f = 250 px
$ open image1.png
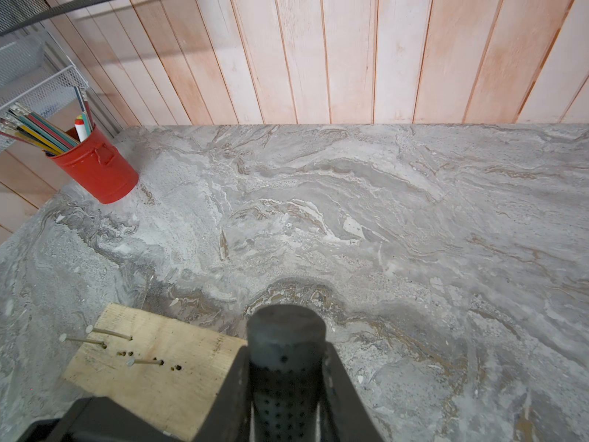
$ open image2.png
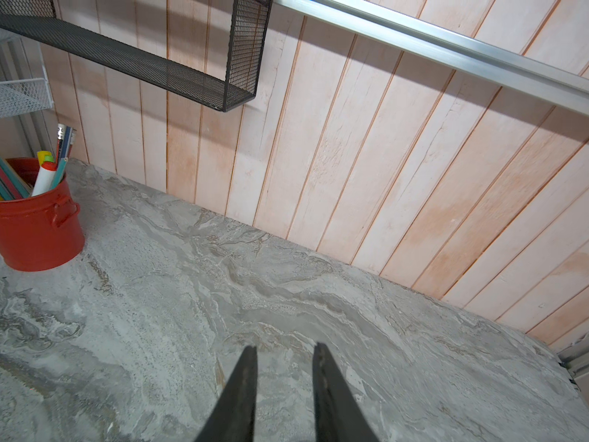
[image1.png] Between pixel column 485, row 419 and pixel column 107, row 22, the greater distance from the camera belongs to pixel column 107, row 22.
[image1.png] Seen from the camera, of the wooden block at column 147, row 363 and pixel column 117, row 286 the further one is pixel column 117, row 286.
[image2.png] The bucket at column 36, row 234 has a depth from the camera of 12 inches.
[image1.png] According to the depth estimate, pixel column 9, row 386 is 12 inches from the camera.
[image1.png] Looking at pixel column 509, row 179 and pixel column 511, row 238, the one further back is pixel column 509, row 179.
